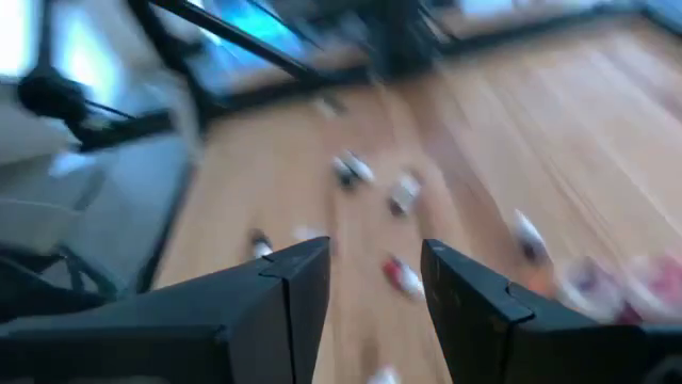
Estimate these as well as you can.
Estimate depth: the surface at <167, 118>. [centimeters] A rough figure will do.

66 centimeters

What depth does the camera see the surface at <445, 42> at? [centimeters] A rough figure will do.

60 centimeters

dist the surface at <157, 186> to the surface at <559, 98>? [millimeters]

606 millimeters

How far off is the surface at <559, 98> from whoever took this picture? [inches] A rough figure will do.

18 inches

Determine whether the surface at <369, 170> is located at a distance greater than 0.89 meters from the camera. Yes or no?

no

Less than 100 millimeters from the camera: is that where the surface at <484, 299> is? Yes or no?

yes

